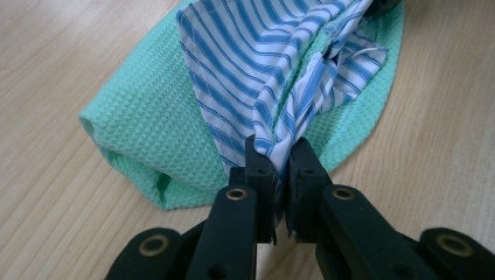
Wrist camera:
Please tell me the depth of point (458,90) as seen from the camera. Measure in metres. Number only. 0.115
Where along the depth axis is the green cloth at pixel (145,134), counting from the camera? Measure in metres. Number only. 0.109
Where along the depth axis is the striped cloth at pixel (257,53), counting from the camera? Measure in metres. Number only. 0.133
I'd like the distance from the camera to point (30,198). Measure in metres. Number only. 0.136
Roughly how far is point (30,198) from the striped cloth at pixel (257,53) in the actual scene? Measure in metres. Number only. 0.145
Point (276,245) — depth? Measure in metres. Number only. 0.099
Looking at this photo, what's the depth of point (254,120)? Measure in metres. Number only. 0.099
